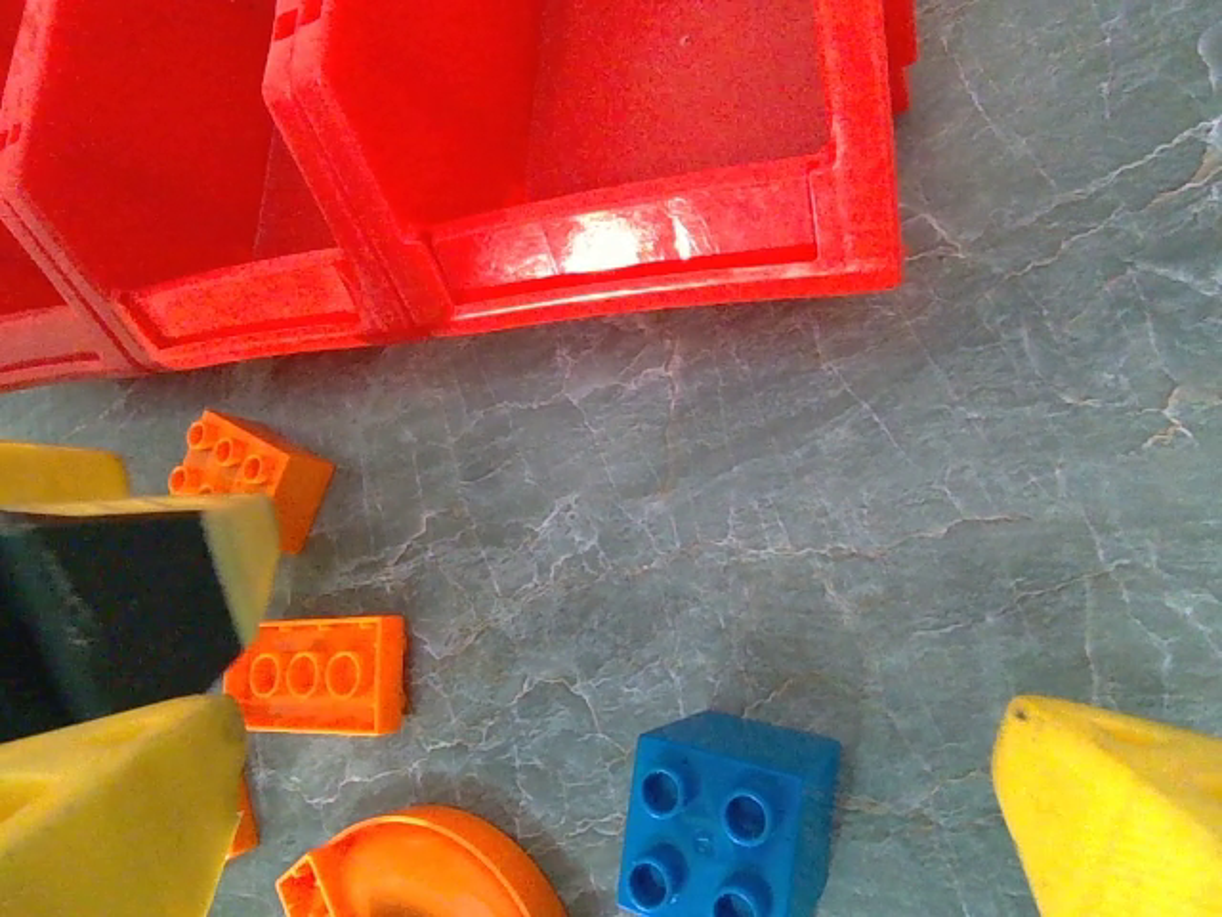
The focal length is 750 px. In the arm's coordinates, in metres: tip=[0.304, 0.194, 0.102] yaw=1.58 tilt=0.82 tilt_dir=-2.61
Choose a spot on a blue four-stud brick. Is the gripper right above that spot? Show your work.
Blue four-stud brick: pixel (726, 820)
Spot straight below the gripper: (800, 685)
Error right in the picture ~ -0.002 m
Error up in the picture ~ -0.020 m
Picture right, in the arm's axes = (cos(yaw), sin(yaw)) = (cos(1.58), sin(1.58)) = (-0.009, 1.000)
Picture up, in the arm's axes = (-sin(yaw), cos(yaw)) = (-1.000, -0.009)
Move = error right * picture right + error up * picture up = -0.002 * (-0.009, 1.000) + (-0.020) * (-1.000, -0.009) = (0.020, -0.002) m
Target = tip + move = (0.304, 0.194) + (0.020, -0.002) = (0.324, 0.192) m
Distance to move = sqrt(0.020**2 + (-0.002)**2) = 0.02010 m
Lined up (within 0.02 m)? 0.02010 >= 0.02, so no
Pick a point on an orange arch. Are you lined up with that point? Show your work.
Orange arch: pixel (422, 870)
Spot straight below the gripper: (800, 685)
Error right in the picture ~ -0.094 m
Error up in the picture ~ -0.047 m
Picture right, in the arm's axes = (cos(yaw), sin(yaw)) = (cos(1.58), sin(1.58)) = (-0.009, 1.000)
Picture up, in the arm's axes = (-sin(yaw), cos(yaw)) = (-1.000, -0.009)
Move = error right * picture right + error up * picture up = -0.094 * (-0.009, 1.000) + (-0.047) * (-1.000, -0.009) = (0.048, -0.094) m
Target = tip + move = (0.304, 0.194) + (0.048, -0.094) = (0.352, 0.100) m
Distance to move = sqrt(0.048**2 + (-0.094)**2) = 0.106 m
Lined up (within 0.02 m)? 0.106 >= 0.02, so no
